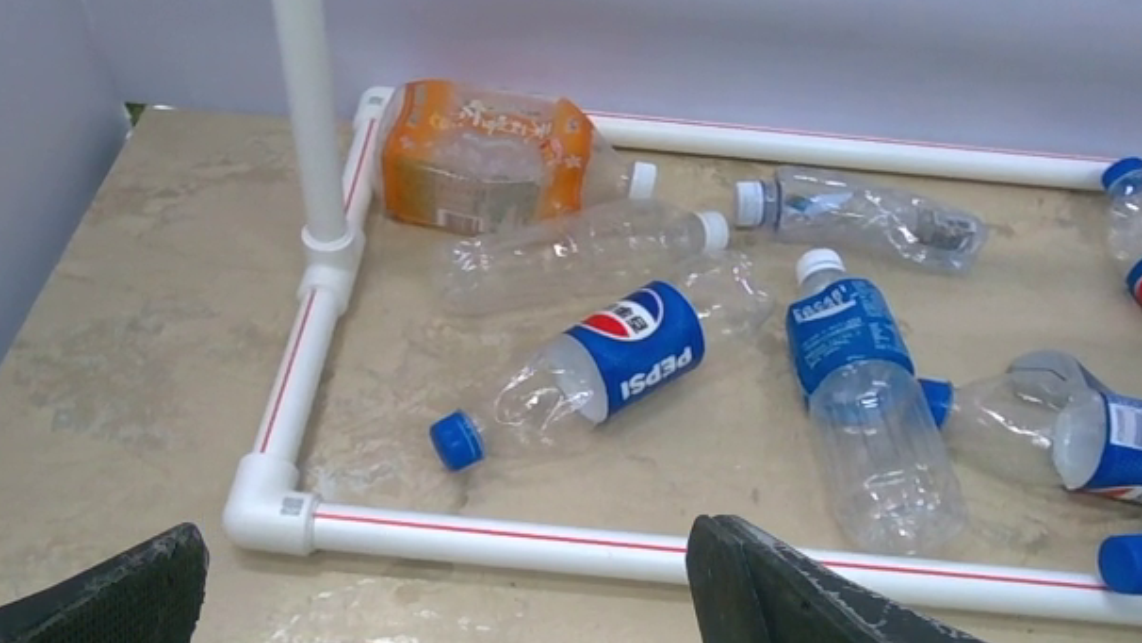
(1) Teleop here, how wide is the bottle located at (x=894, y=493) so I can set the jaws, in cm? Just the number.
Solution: 6.2
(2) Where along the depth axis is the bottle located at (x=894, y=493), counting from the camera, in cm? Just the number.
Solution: 43.7
